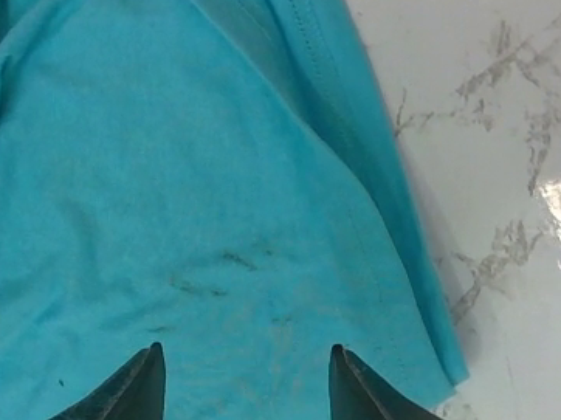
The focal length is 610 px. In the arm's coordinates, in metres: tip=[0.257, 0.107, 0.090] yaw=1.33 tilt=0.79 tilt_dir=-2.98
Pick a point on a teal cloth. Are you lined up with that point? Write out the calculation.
Teal cloth: at (98, 137)
Where the gripper would land if lowered vertically: (325, 305)
Error right in the picture ≈ -0.092 m
Error up in the picture ≈ 0.063 m
Picture right, in the arm's axes = (cos(yaw), sin(yaw)) = (cos(1.33), sin(1.33)) = (0.238, 0.971)
Picture up, in the arm's axes = (-sin(yaw), cos(yaw)) = (-0.971, 0.238)
Move = error right × picture right + error up × picture up = -0.092 × (0.238, 0.971) + 0.063 × (-0.971, 0.238) = (-0.083, -0.074) m
Goal = tip + move = (0.257, 0.107) + (-0.083, -0.074) = (0.174, 0.033) m
Length of the move = √((-0.083)² + (-0.074)²) = 0.111 m
Lined up (within 0.02 m)? 0.111 ≥ 0.02, so no
